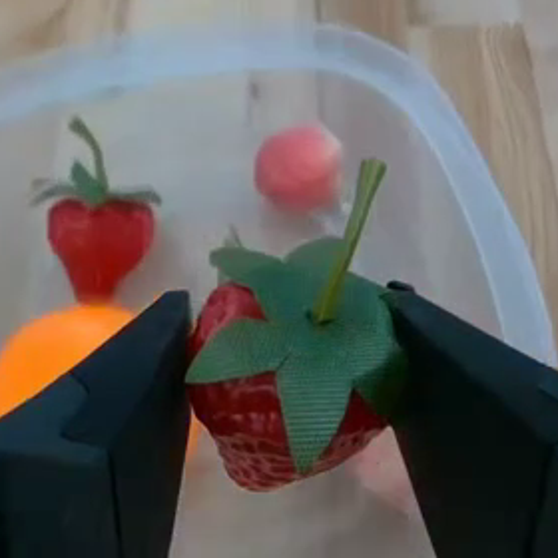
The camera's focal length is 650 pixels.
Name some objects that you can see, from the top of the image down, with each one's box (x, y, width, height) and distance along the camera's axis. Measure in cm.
1. green object: [32, 118, 129, 89], 19.0 cm
2. pink lychee: [255, 124, 86, 89], 19.3 cm
3. green object: [185, 159, 222, 313], 8.5 cm

